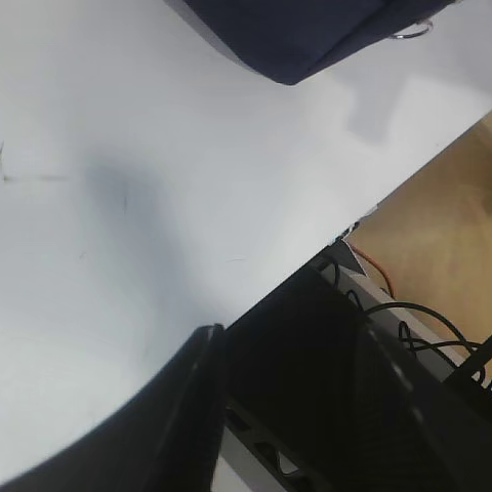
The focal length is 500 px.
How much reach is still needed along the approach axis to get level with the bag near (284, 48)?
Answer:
about 227 mm
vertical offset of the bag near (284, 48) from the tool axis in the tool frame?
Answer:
up: 65 mm
